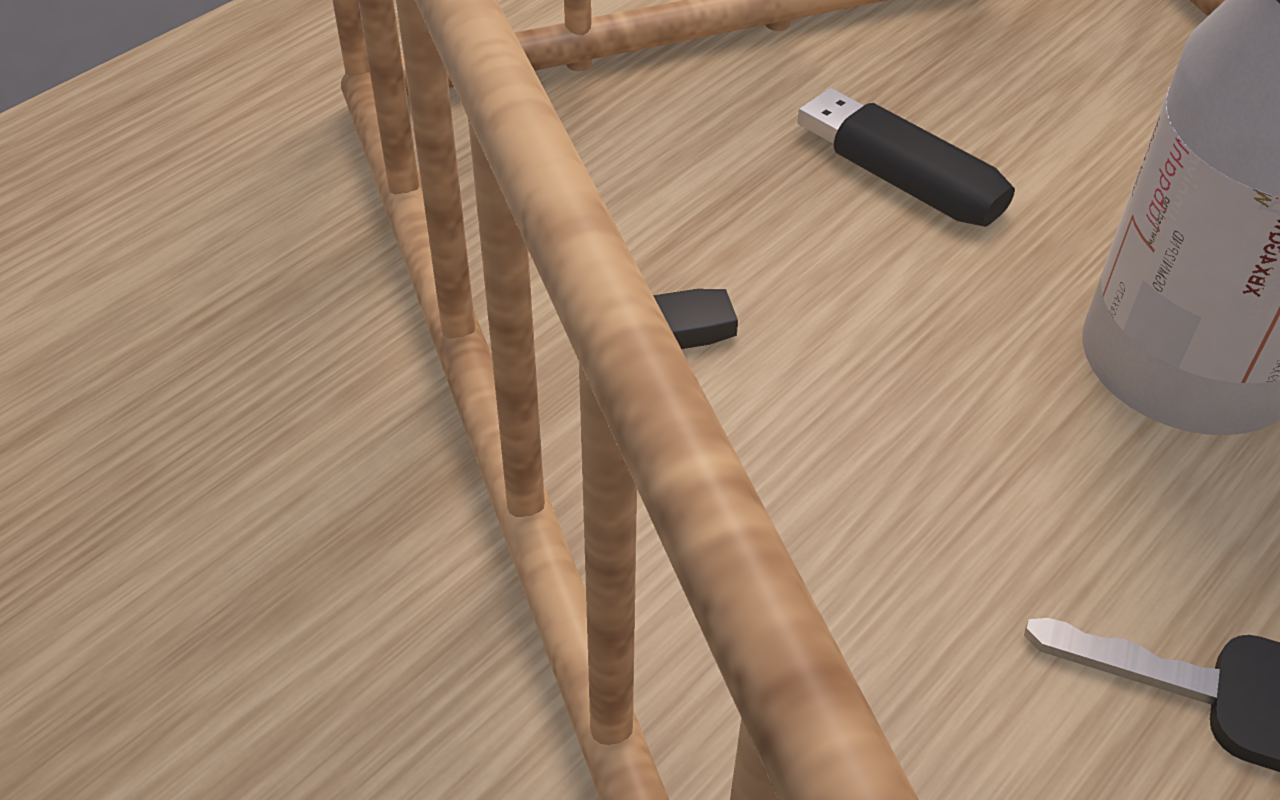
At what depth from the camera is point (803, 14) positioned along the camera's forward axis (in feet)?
1.145

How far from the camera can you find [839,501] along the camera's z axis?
0.251 m

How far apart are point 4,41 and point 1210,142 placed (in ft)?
1.252

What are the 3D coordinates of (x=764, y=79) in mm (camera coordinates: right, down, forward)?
(31, -80, 338)

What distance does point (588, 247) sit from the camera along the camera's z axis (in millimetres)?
141

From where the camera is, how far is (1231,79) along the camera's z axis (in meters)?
0.218

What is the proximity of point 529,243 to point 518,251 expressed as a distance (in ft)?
0.137

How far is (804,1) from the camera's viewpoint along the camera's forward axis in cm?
34.6

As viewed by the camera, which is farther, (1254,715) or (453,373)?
(453,373)

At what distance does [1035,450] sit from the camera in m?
0.260

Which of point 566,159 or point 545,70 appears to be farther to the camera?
point 545,70

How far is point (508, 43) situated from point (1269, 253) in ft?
0.453

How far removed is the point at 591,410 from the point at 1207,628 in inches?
5.45

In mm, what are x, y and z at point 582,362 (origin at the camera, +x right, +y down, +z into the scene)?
(-6, -4, 136)

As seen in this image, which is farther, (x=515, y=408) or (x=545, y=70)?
(x=545, y=70)

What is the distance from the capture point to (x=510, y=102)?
15.7 cm

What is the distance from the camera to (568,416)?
26.4 cm
